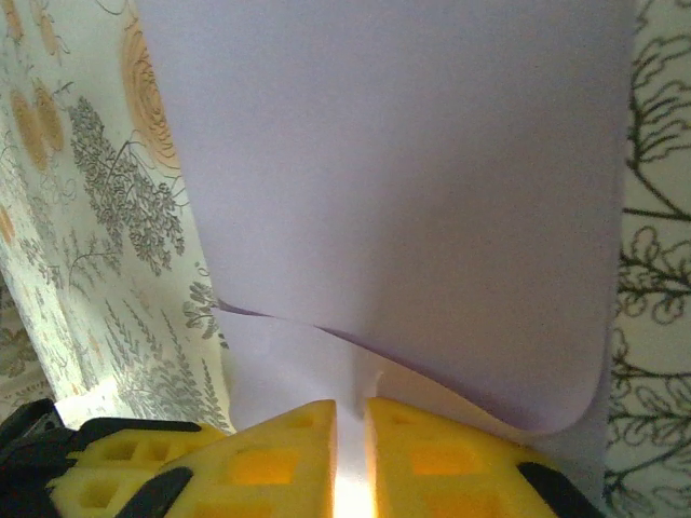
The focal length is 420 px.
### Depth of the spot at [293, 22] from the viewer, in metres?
About 0.072 m.

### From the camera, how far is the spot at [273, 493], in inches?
About 2.3 in.

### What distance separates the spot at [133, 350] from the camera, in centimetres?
About 20.8 cm.

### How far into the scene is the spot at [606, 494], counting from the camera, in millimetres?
About 62 mm.

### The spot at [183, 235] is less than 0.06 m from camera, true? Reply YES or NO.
NO.

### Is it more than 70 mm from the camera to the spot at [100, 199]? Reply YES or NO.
YES.

